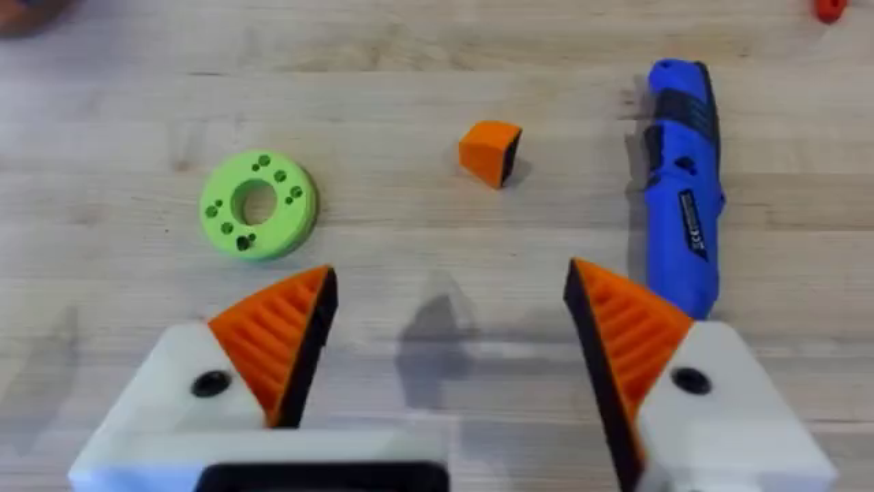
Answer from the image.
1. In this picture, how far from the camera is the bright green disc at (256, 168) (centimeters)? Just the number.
40.4
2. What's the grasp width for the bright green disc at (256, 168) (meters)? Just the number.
0.093
